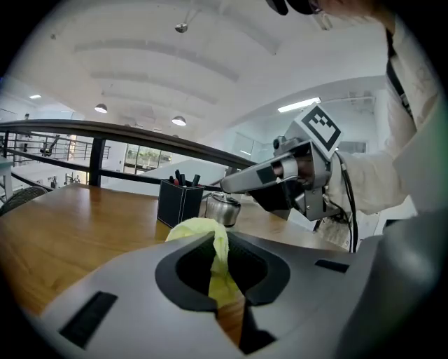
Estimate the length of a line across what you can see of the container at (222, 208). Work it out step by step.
True size ≈ 4.9 cm
Edge pixels: (207, 201), (237, 215)
Size in pixels = sqrt((237 - 207)^2 + (215 - 201)^2) = 33 px
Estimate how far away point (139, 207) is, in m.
0.296
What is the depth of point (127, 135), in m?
0.377
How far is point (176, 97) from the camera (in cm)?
336.0
